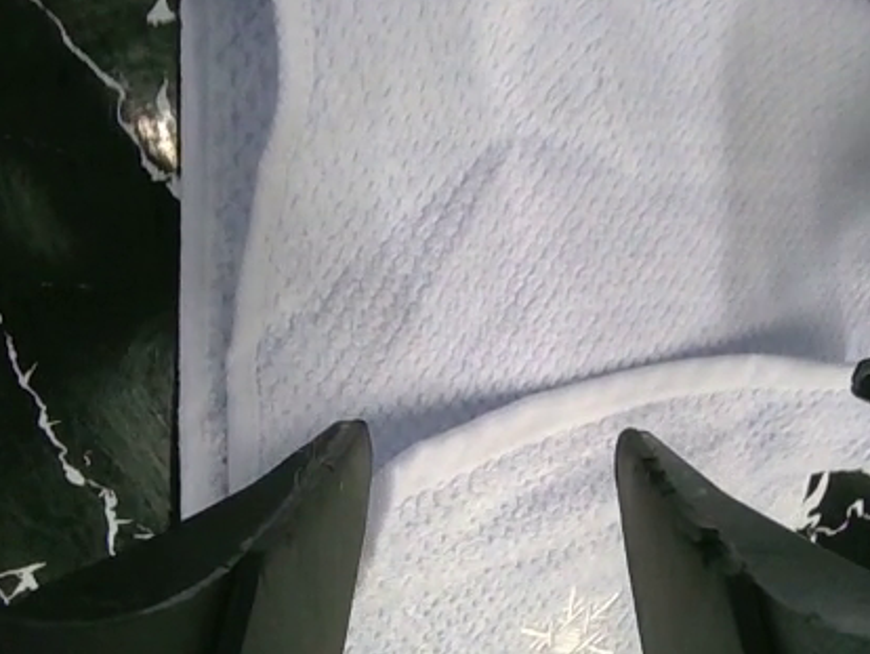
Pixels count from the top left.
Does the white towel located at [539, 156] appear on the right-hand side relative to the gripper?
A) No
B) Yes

B)

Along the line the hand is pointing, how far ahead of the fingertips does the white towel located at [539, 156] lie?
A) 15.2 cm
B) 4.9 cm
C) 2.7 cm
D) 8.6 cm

D)

